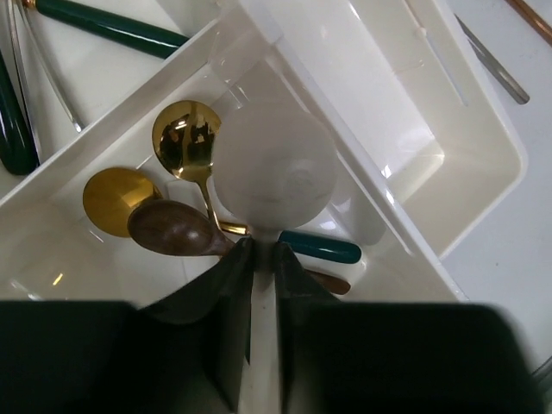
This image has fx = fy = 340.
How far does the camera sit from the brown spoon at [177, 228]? Looks like 0.187 m.
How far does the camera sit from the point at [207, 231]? Looks like 0.199 m.
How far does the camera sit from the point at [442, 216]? Looks like 0.221 m.
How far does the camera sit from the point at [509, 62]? Looks like 0.261 m.
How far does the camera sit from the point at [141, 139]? Looks like 0.197 m.
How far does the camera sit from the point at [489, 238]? Looks like 0.288 m.
